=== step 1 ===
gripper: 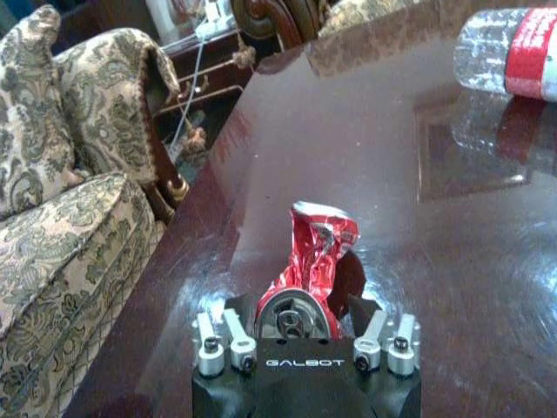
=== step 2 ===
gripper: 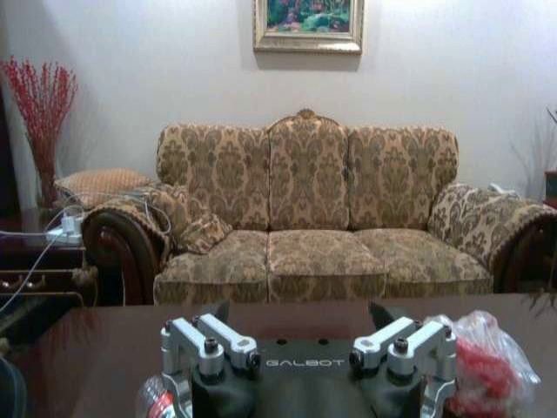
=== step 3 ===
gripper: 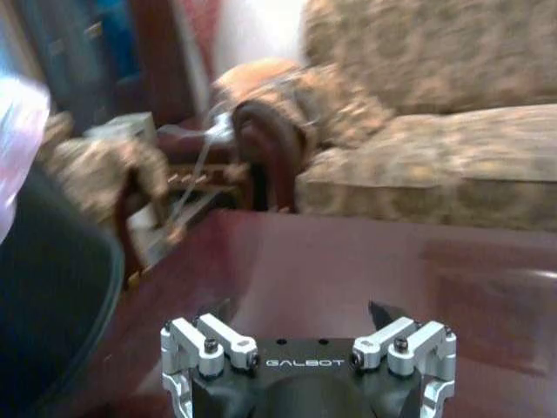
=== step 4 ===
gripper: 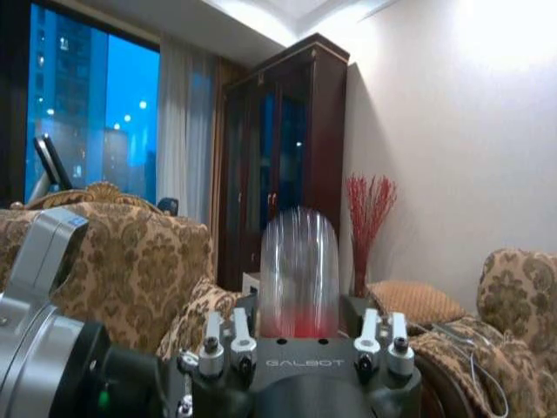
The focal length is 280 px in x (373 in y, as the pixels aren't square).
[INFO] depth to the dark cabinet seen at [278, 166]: 260.1 cm
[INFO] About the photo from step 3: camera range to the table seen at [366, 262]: 55.0 cm
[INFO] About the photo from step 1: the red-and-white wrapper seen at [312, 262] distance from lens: 21.6 cm
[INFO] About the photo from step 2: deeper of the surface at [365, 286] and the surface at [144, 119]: The surface at [144, 119]
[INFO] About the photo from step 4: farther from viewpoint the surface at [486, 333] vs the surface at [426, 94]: The surface at [426, 94]
